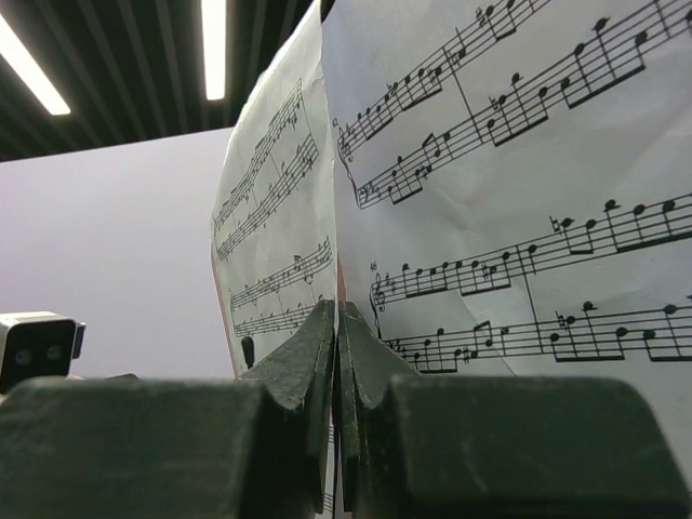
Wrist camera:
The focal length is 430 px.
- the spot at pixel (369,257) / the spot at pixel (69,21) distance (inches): 101.6
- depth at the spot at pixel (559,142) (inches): 3.7
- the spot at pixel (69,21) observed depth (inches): 80.3
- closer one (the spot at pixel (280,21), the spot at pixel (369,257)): spot at pixel (369,257)
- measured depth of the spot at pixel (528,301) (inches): 4.1
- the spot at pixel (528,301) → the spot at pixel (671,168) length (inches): 1.7
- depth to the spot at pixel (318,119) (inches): 5.6
